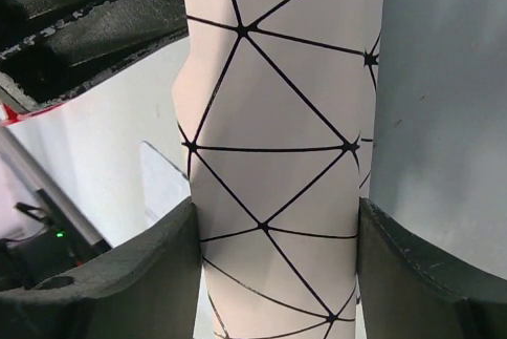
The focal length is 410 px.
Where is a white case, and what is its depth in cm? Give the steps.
Pixel: (279, 111)
Opposite edges: (181, 136), (360, 135)
Size in pixels = sqrt((360 - 181)^2 + (136 - 135)^2) = 179 px
Physical size ≈ 5.2 cm
Depth = focal length * physical size / size in pixels = 410 * 5.2 / 179 = 11.9 cm
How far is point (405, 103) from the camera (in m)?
0.151
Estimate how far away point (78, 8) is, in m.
0.136
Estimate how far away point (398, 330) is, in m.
0.088
